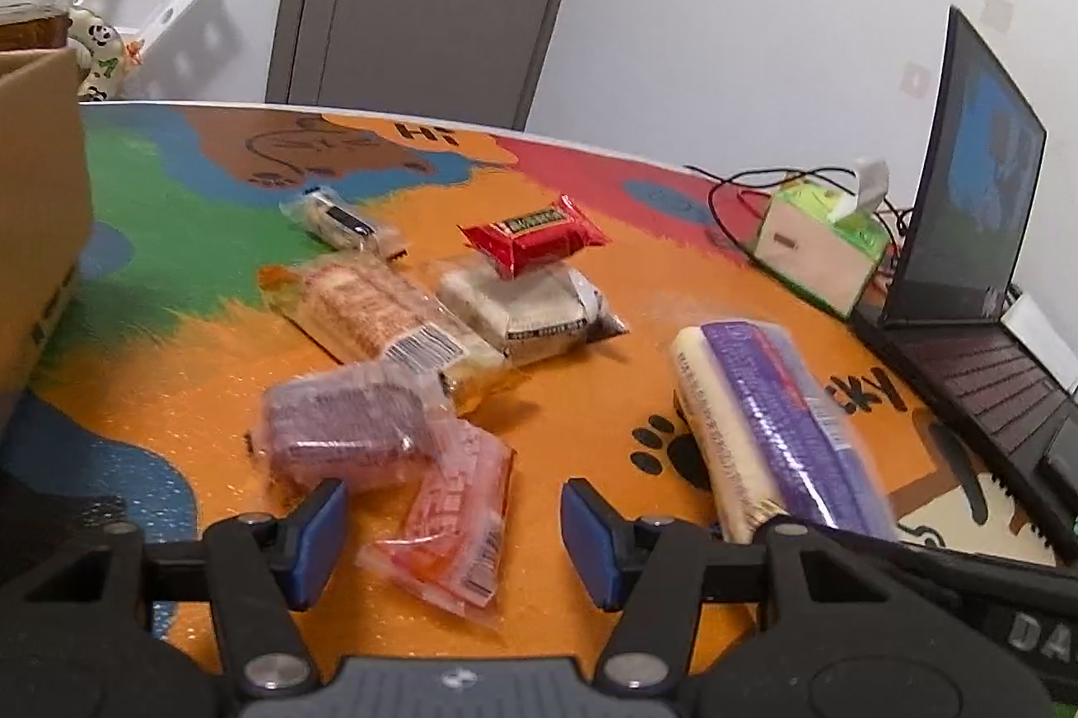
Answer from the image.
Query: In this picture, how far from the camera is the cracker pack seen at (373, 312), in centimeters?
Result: Approximately 21.7cm.
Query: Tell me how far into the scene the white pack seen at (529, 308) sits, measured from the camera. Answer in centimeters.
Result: Approximately 24.7cm.
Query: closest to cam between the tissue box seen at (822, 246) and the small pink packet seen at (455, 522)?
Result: The small pink packet.
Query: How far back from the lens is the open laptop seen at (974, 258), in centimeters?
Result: Approximately 39.7cm.
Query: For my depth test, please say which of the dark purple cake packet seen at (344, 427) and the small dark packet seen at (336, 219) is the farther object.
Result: The small dark packet.
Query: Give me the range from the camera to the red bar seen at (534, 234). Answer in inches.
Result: Approximately 9.6in.
